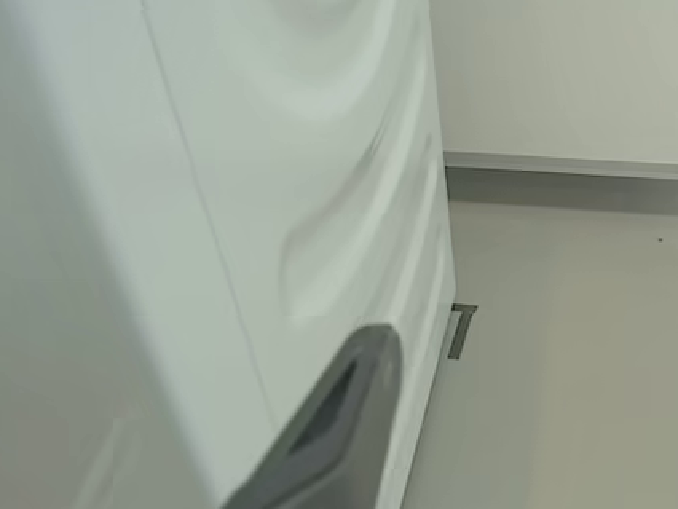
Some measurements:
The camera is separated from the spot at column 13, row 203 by 23.4 centimeters.
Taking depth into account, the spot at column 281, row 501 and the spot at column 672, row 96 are 77.7 centimeters apart.
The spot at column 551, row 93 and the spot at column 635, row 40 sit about 9.8 centimeters from each other.
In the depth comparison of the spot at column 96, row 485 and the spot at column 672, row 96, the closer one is the spot at column 96, row 485.
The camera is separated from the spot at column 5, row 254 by 24.6 centimeters.
